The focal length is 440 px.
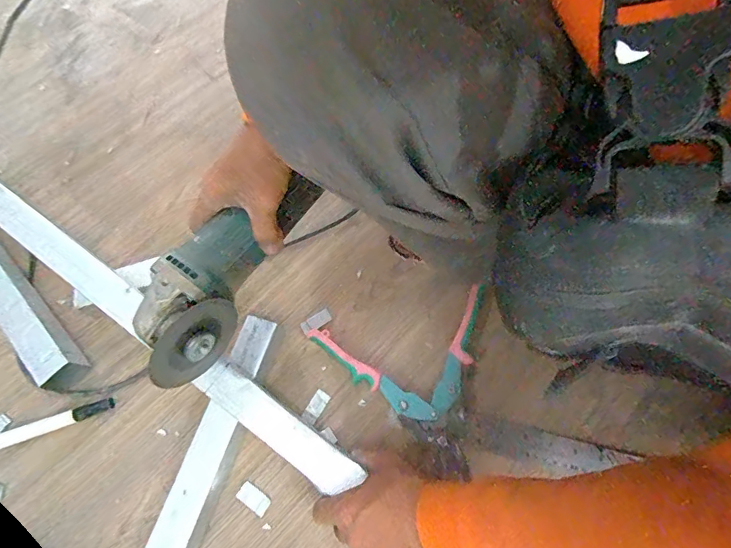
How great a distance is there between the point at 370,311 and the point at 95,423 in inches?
13.28

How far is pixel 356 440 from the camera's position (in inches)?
19.13

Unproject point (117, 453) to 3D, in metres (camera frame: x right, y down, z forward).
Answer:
(-0.275, 0.201, 0.509)

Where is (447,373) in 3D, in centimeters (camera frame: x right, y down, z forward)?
(9.2, 11.0, 48.3)

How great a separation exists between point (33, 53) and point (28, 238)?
45.2 centimetres

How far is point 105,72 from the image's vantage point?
75.3 cm

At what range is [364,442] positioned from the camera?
0.48 metres

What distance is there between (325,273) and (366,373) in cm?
14.4

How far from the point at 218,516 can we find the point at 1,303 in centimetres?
36.3

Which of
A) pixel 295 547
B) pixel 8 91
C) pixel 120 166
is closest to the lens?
pixel 295 547

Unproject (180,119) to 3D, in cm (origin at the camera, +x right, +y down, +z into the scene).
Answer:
(-28.4, -23.9, 69.9)

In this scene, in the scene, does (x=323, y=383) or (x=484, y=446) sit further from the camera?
(x=323, y=383)

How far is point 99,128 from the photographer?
0.71 metres

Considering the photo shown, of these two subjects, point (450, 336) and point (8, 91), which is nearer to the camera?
point (450, 336)

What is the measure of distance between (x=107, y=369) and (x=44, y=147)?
1.277 feet

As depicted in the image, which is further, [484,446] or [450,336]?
[450,336]

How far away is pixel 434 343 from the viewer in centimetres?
51.7

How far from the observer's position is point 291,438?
0.43m

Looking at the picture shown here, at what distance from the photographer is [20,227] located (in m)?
0.53

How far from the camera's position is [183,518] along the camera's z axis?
434 mm

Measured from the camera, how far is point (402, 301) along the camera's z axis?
541 mm

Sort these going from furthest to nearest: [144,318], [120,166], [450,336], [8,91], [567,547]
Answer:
1. [8,91]
2. [120,166]
3. [450,336]
4. [144,318]
5. [567,547]

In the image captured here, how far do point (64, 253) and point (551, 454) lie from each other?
0.58 meters
